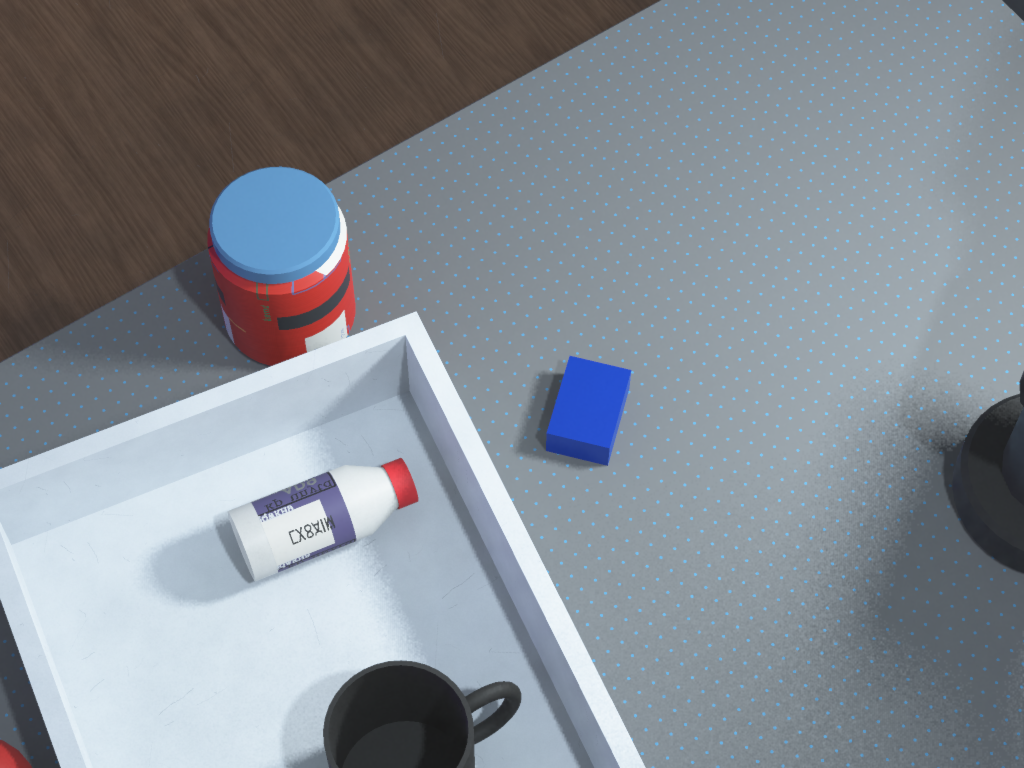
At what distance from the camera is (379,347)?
1304 millimetres

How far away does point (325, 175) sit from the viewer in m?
2.553

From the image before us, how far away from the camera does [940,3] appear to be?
153.5cm

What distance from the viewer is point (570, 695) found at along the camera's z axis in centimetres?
122.7

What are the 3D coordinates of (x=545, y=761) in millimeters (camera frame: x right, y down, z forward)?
(20, 227, 1242)

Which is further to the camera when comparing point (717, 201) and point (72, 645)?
point (717, 201)

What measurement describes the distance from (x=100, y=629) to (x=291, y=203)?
0.954ft

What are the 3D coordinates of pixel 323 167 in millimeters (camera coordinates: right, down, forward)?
(-233, -268, 2559)

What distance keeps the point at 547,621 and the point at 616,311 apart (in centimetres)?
27.4

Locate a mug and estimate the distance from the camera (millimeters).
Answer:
(410, 718), 1246 millimeters

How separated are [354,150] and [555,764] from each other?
144.6 cm

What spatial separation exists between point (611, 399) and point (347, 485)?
0.605ft

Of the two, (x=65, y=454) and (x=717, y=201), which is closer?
(x=65, y=454)

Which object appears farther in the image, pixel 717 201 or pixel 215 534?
pixel 717 201

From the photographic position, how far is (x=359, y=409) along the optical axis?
1.359 meters

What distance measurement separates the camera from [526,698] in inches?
49.67

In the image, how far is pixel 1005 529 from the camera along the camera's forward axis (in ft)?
4.213

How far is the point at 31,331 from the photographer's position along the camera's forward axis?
2.441 meters

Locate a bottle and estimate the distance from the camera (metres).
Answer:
(319, 515), 1.272 metres
